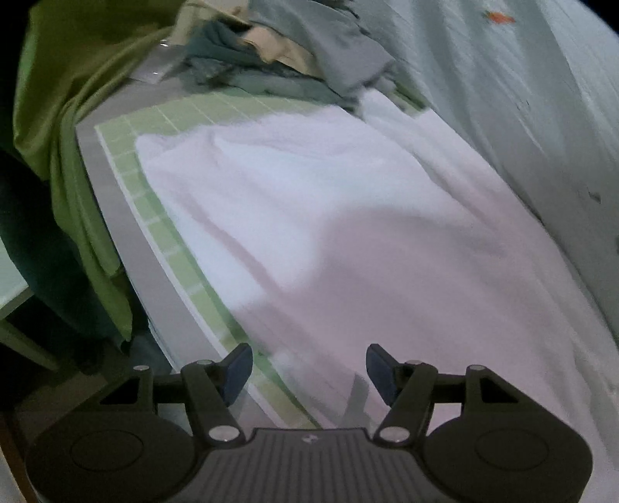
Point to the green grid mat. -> 154,128
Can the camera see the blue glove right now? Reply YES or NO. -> NO
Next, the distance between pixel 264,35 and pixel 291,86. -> 0.097 metres
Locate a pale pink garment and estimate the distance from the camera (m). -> 329,231, 0.253 metres
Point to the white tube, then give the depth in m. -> I don't see the white tube anywhere in the frame.
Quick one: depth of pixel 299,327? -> 0.191 metres
